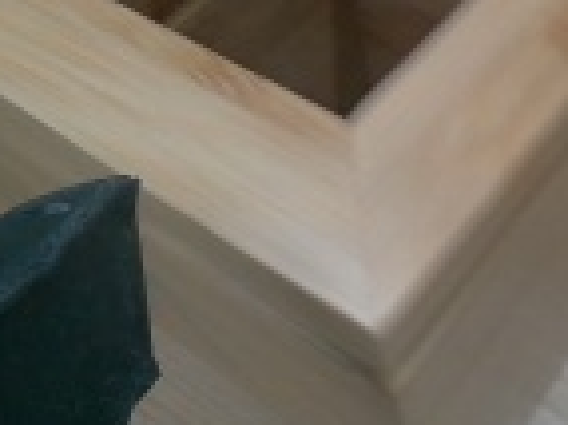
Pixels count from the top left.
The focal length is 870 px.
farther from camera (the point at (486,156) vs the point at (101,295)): The point at (486,156).
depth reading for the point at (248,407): 199 mm.
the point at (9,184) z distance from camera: 202 mm.
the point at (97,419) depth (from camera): 86 mm.
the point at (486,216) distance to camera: 112 mm.
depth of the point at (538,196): 124 mm.
